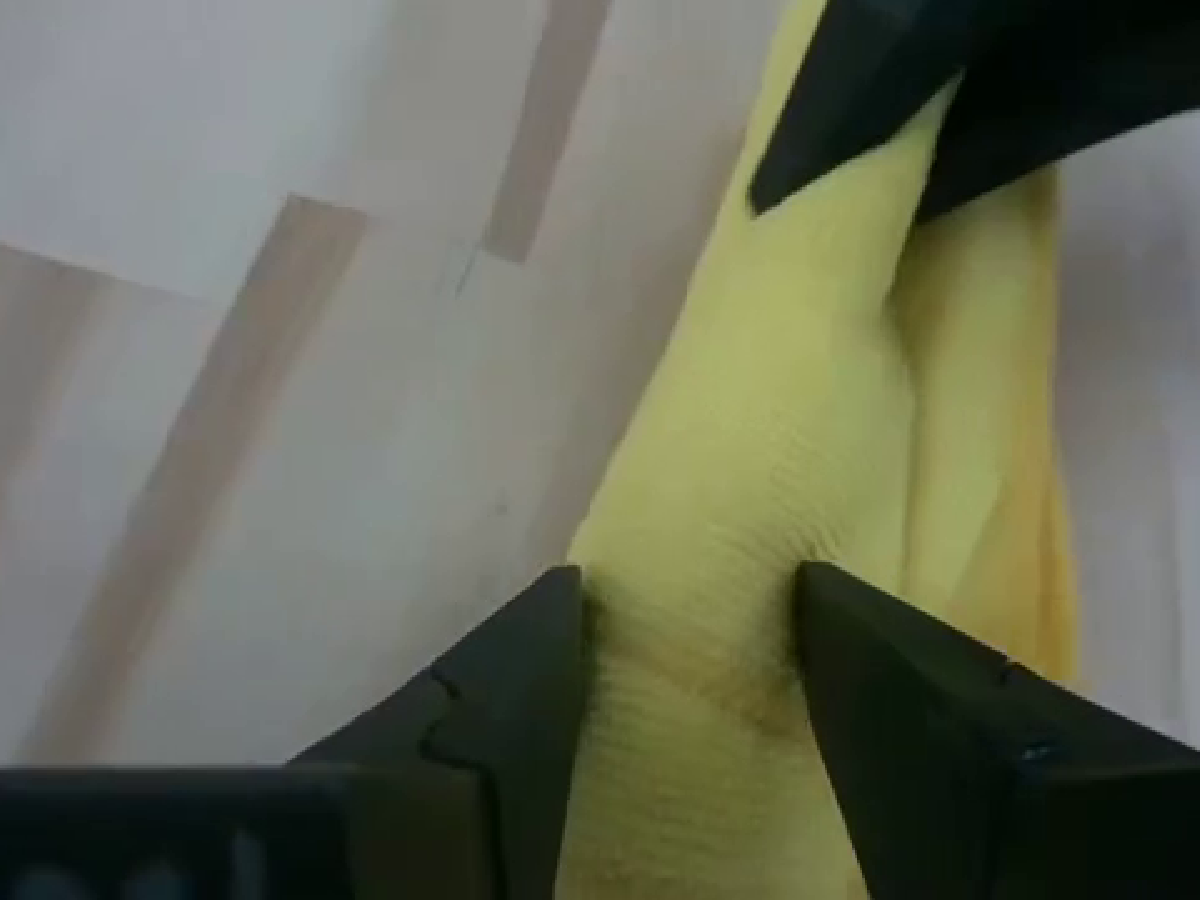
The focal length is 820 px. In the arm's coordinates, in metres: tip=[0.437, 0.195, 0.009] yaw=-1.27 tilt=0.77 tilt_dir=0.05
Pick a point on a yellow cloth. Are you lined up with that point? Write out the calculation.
Yellow cloth: pixel (838, 441)
Spot straight below the gripper: (683, 591)
Offset right in the image: about 0.022 m
Offset up in the image: about 0.021 m
Image right, in the arm's axes = (cos(yaw), sin(yaw)) = (cos(-1.27), sin(-1.27)) = (0.296, -0.955)
Image up, in the arm's axes = (-sin(yaw), cos(yaw)) = (0.955, 0.296)
Move = offset right * image right + offset up * image up = 0.022 * (0.296, -0.955) + 0.021 * (0.955, 0.296) = (0.027, -0.015) m
Goal = tip + move = (0.437, 0.195) + (0.027, -0.015) = (0.464, 0.180) m
Length of the move = sqrt(0.027^2 + (-0.015)^2) = 0.031 m
Lined up (within 0.02 m)? 0.031 >= 0.02, so no
